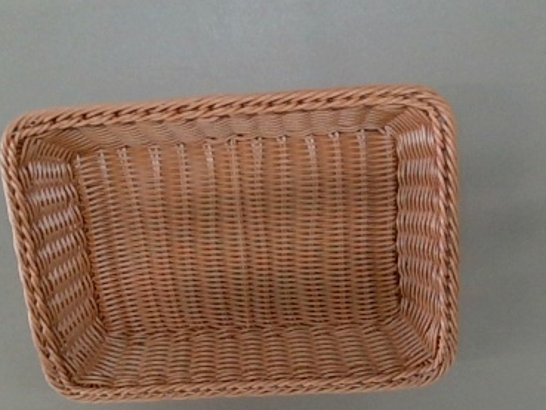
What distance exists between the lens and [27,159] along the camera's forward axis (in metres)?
0.44

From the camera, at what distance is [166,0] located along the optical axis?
1.514 feet

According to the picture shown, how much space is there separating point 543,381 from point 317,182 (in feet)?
0.92

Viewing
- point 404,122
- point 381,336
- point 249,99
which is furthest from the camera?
point 381,336

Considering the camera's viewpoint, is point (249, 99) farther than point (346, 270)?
No

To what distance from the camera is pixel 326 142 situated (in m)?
0.48

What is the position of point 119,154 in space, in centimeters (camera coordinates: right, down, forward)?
(-13.0, -4.2, 48.3)

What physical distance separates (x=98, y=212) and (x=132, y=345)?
123 millimetres

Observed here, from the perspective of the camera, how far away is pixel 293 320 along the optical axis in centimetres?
51.2

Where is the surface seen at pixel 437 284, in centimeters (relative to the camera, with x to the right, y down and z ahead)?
(12.9, 6.3, 45.2)

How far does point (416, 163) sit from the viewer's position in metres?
0.45

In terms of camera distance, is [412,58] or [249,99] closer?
[249,99]

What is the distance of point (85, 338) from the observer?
498mm

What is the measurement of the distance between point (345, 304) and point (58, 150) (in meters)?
0.28

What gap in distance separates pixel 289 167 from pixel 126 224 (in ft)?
0.49

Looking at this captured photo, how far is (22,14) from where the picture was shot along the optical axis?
0.47m

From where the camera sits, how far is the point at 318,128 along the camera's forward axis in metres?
0.46

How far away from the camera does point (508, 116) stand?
18.68 inches

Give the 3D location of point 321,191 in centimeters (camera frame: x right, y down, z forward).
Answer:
(4.1, -1.1, 48.7)

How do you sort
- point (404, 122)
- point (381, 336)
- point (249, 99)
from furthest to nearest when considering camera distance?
point (381, 336)
point (404, 122)
point (249, 99)

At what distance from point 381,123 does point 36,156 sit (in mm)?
273

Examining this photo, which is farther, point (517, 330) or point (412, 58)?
point (517, 330)

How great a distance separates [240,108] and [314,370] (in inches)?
8.71
